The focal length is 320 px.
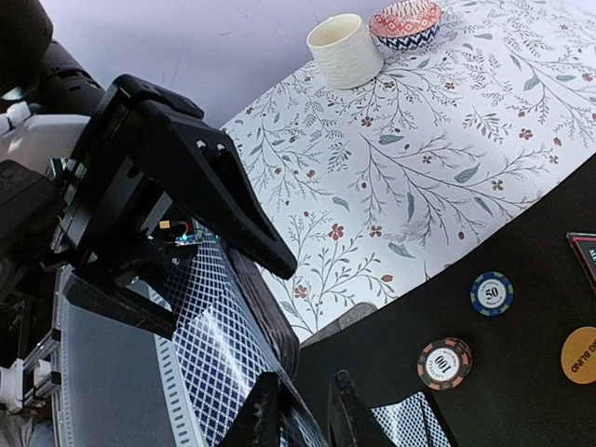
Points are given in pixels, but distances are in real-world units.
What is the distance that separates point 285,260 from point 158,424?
386 mm

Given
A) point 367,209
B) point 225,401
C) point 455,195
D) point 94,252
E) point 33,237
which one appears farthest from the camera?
point 367,209

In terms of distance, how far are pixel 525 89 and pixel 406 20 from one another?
24.0cm

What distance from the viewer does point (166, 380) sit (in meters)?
0.372

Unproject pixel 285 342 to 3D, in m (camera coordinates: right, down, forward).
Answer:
(-0.004, 0.034, 0.085)

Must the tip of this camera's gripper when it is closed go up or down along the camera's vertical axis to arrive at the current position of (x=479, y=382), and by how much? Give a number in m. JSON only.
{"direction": "down", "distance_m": 0.081}

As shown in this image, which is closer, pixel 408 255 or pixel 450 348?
pixel 450 348

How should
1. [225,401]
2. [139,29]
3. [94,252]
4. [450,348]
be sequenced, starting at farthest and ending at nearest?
[139,29], [450,348], [94,252], [225,401]

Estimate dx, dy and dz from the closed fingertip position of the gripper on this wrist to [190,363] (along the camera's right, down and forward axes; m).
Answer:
(-0.044, 0.002, 0.016)

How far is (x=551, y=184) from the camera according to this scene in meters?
0.249

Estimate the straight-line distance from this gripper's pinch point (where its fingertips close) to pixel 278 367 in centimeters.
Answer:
1.6

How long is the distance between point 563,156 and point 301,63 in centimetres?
52.7

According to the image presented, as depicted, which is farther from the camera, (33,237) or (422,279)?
(422,279)

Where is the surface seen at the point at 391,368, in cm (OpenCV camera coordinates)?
(8.2, 13.1, 25.5)

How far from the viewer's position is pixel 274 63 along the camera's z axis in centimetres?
59.6

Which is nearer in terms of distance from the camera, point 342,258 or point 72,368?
point 342,258

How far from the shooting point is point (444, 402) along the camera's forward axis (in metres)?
0.219

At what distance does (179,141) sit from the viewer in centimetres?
10.1

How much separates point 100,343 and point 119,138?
1.827 ft

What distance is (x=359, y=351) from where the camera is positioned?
0.277 m

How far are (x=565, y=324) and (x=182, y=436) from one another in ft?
1.422

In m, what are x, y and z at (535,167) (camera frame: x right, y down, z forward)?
(0.246, -0.057, 0.266)

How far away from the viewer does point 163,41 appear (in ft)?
1.582

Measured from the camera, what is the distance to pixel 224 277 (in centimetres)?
11.5

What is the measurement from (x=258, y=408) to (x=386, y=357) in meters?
0.224

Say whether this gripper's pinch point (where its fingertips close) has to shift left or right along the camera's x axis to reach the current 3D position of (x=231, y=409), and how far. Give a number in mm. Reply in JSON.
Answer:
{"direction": "left", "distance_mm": 24}

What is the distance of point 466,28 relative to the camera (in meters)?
0.400
